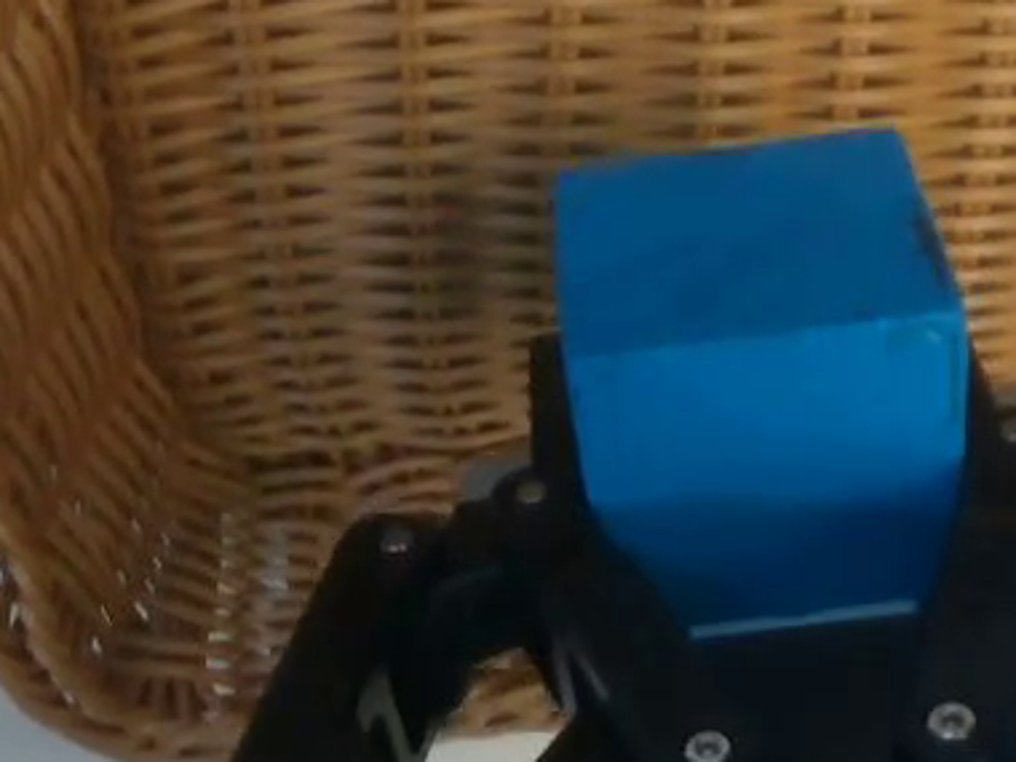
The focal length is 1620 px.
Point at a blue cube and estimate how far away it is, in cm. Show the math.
Location: (766, 340)
Edge pixels: (573, 409), (966, 359)
Span in pixels = sqrt((966 - 573)^2 + (409 - 359)^2) = 396 px
Real span: about 4.0 cm
Depth = focal length * real span / span in pixels = 1620 * 4.0 / 396 = 16.4 cm
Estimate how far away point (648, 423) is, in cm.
16.8
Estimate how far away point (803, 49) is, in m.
0.278
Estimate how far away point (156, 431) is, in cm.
30.3
